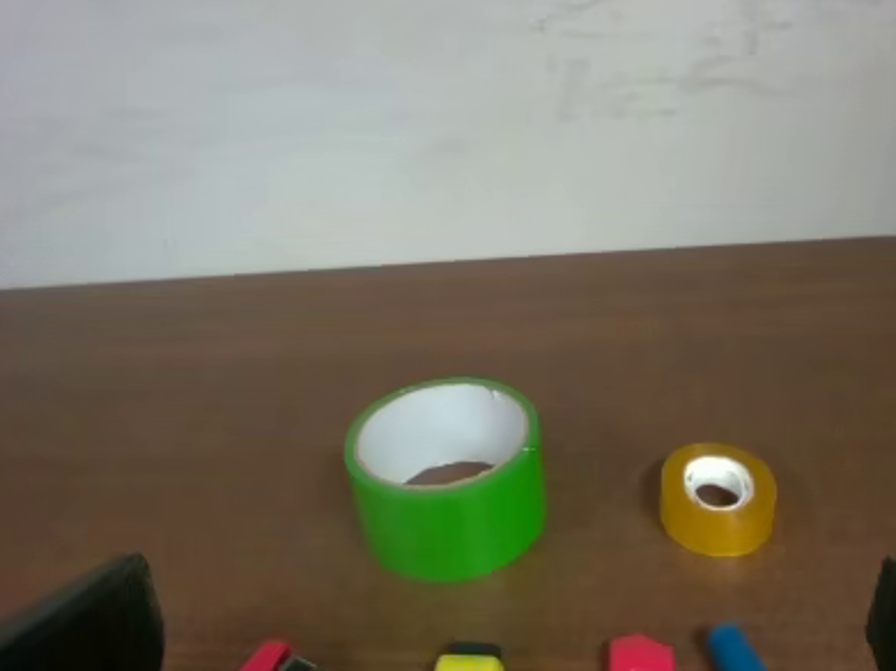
- Measure the width of the yellow tape roll at (715, 483) from the image. No need to be exact. Tell me briefly.
- Roughly 49 mm.
- What's the actual width across the green-rimmed tape roll at (449, 529)? No need to be exact. Tell me briefly.
- 80 mm wide.
- Can you tell how far the green-rimmed tape roll at (449, 529) is from the camera? No need to be exact. Tell me briefly.
- It's about 313 mm away.
